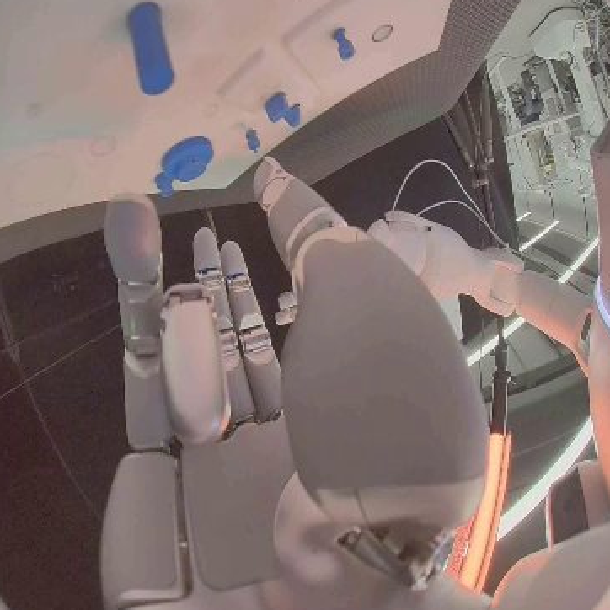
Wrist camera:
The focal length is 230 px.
measured depth of the spot at column 307, row 155:
0.446 m
the spot at column 337, row 120 distance from lens:
0.331 m
real distance the spot at column 307, row 155 to the spot at column 253, row 74:
0.314 m
the spot at column 393, row 224 observed depth:
0.338 m
